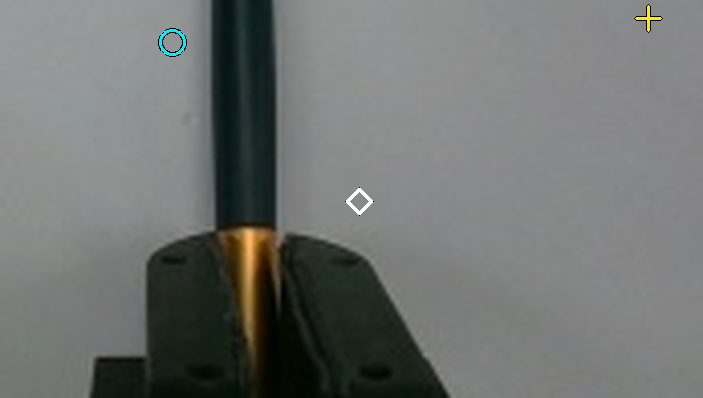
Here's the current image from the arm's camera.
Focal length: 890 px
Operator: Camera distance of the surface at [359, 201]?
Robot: 11.8 cm.
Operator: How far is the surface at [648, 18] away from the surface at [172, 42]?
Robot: 6.3 cm.
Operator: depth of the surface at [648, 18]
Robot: 12.9 cm.
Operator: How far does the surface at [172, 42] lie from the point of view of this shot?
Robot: 11.6 cm.
